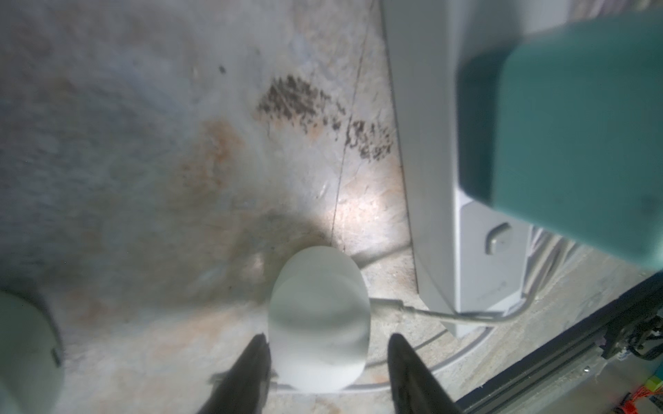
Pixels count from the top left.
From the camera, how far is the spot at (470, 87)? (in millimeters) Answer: 65 mm
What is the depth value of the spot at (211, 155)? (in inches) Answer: 3.2 in
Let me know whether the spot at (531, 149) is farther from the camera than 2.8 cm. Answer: yes
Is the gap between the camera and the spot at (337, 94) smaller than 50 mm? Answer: no
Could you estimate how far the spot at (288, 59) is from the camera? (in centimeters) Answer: 7.8 cm
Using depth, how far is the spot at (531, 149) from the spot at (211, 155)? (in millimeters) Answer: 92 mm
